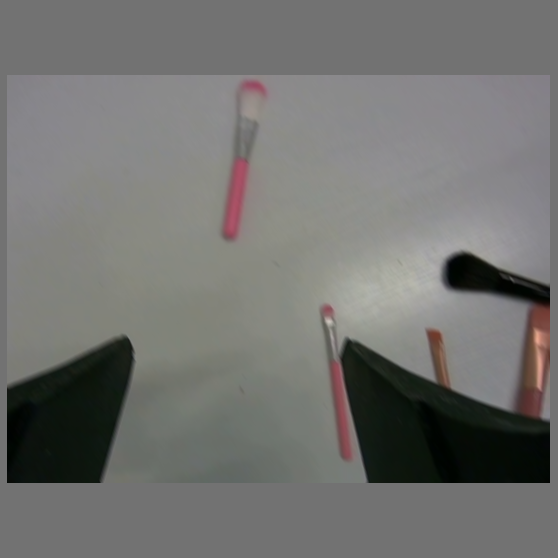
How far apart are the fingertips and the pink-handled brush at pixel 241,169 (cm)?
16.9 centimeters

